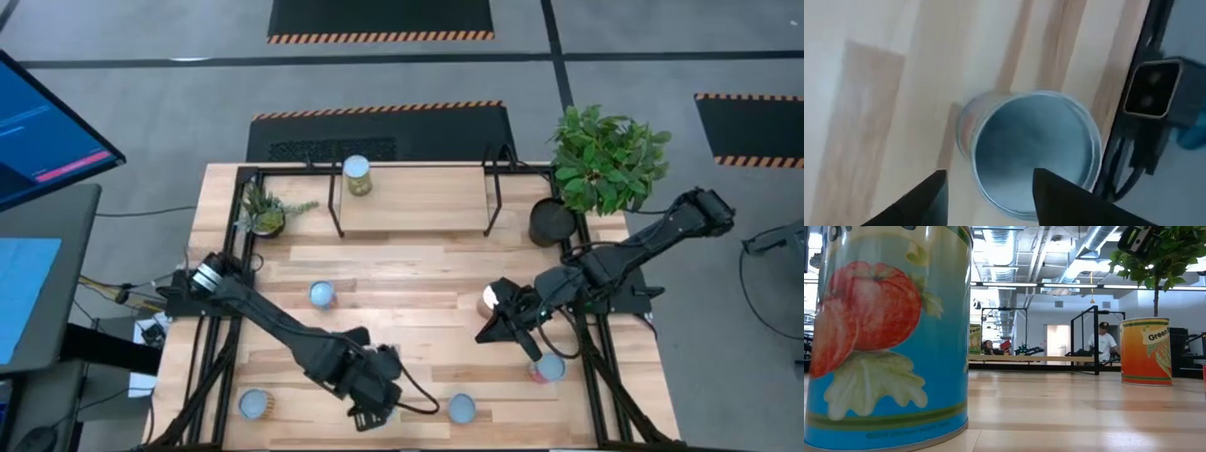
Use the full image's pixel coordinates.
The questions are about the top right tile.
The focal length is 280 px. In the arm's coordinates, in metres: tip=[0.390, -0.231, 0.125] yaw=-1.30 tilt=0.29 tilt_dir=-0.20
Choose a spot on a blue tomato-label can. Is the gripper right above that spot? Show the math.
Blue tomato-label can: at (1032, 150)
Spot straight below the gripper: (957, 144)
Offset right in the image ≈ 0.033 m
Offset up in the image ≈ 0.004 m
Image right, in the arm's axes = (cos(yaw), sin(yaw)) = (cos(-1.30), sin(-1.30)) = (0.267, -0.964)
Image up, in the arm's axes = (-sin(yaw), cos(yaw)) = (0.964, 0.267)
Move = offset right · image right + offset up · image up = 0.033 · (0.267, -0.964) + 0.004 · (0.964, 0.267) = (0.013, -0.031) m
Target = tip + move = (0.390, -0.231) + (0.013, -0.031) = (0.403, -0.262) m
Length of the move = √(0.013² + (-0.031)²) = 0.034 m
Lined up (within 0.02 m)? 0.034 ≥ 0.02, so no
